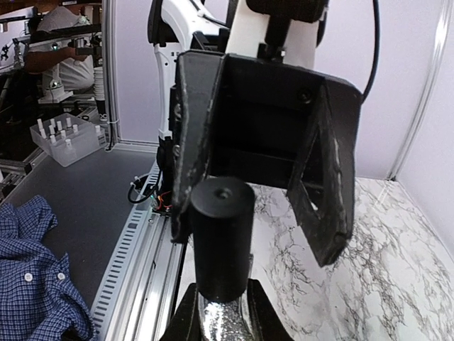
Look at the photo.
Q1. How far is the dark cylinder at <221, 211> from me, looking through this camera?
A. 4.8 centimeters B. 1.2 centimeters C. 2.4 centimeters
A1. A

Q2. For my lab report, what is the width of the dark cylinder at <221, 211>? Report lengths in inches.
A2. 0.5 inches

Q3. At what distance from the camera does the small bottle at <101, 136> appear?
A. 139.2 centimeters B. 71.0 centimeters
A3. B

